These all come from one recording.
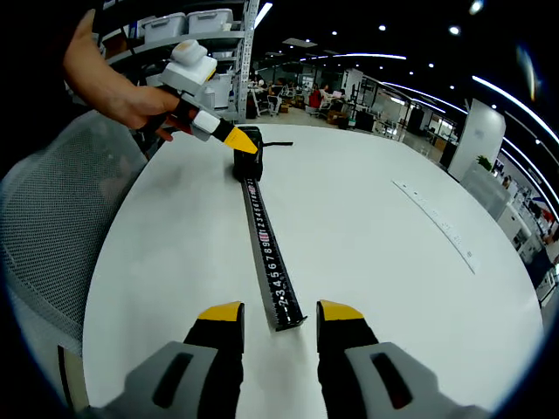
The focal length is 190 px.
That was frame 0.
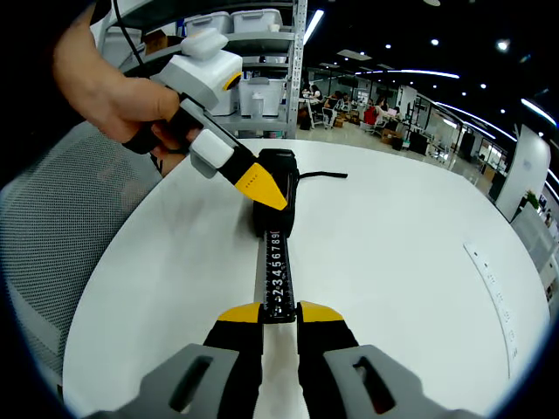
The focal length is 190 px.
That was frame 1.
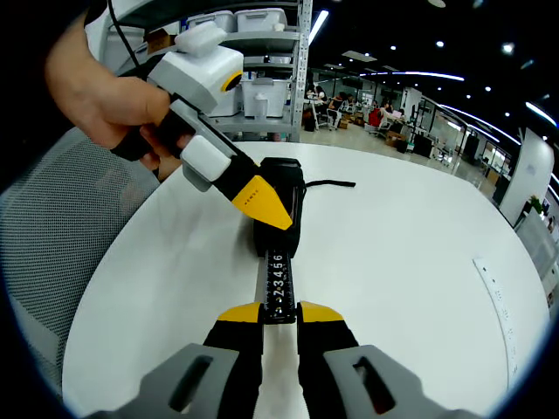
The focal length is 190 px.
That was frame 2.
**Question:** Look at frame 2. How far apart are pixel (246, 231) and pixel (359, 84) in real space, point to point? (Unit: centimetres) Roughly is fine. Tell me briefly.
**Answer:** In the real scene, pixel (246, 231) and pixel (359, 84) are separated by 668 centimeters, point to point.

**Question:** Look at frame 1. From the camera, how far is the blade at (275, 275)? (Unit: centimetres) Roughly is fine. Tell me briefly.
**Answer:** From the lens, the blade at (275, 275) is about 14 centimeters away.

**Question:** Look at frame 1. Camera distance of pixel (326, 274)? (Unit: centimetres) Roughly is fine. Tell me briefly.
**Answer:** The camera sees pixel (326, 274) at a depth of 18 centimeters.

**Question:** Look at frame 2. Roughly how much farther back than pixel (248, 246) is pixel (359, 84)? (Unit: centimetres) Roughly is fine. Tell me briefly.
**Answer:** From the viewpoint, pixel (359, 84) is farther than pixel (248, 246) by approximately 438 centimeters.

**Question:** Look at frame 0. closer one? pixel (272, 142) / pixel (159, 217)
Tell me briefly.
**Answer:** Between pixel (159, 217) and pixel (272, 142), the nearer to the camera turns out to be pixel (159, 217).

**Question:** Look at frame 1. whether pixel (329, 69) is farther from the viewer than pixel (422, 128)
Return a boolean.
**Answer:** True

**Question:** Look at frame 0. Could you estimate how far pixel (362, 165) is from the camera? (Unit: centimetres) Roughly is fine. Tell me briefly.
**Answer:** Pixel (362, 165) appears at a camera distance of 44 centimeters.

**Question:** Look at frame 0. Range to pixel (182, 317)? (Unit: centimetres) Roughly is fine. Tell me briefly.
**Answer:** From where the picture was taken, pixel (182, 317) is about 13 centimeters away.

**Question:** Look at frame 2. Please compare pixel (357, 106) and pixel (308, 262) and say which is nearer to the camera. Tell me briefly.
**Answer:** Depth-wise, of pixel (357, 106) and pixel (308, 262), the nearer is pixel (308, 262).

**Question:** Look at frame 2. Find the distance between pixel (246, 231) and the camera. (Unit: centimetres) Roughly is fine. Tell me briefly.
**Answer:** The camera is separated from pixel (246, 231) by 22 centimeters.

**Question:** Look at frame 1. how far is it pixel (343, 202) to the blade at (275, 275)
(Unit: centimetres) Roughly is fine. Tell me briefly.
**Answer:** A straight line from pixel (343, 202) to the blade at (275, 275) would be 19 centimeters long.

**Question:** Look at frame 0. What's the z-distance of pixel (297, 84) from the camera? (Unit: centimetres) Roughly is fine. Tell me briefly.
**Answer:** The range from the camera to pixel (297, 84) is 496 centimeters.

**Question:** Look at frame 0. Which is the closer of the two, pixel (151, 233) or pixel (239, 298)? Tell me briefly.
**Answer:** In the comparison between pixel (151, 233) and pixel (239, 298), the closer to the camera is pixel (239, 298).

